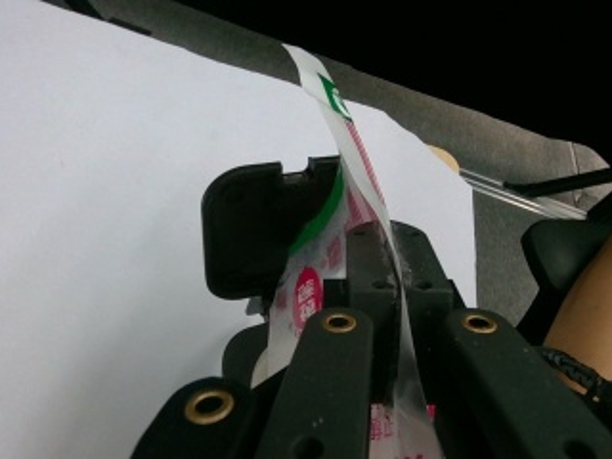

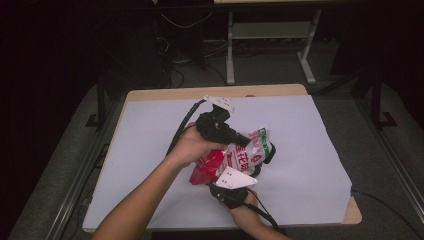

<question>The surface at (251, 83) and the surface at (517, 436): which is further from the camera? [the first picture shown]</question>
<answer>the surface at (251, 83)</answer>
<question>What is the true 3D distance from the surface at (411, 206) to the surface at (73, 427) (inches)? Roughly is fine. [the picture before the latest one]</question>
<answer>around 12 inches</answer>
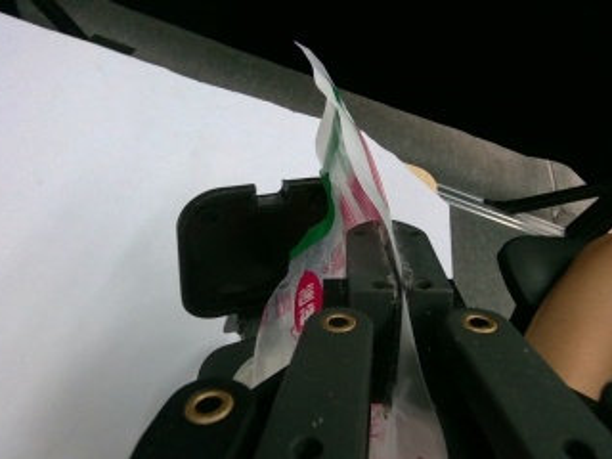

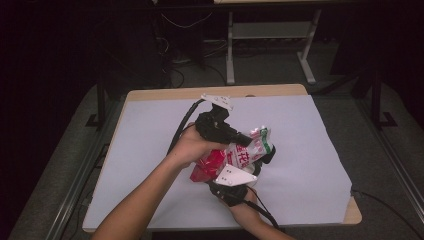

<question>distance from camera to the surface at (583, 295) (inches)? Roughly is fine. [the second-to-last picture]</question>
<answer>around 13 inches</answer>
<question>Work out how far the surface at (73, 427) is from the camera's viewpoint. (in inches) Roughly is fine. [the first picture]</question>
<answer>around 10 inches</answer>
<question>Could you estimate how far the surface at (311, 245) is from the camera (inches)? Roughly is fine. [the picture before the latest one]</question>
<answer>around 7 inches</answer>
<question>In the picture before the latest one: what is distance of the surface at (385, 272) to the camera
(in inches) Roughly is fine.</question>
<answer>around 4 inches</answer>
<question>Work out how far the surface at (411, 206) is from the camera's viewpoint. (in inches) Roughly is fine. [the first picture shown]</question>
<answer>around 15 inches</answer>
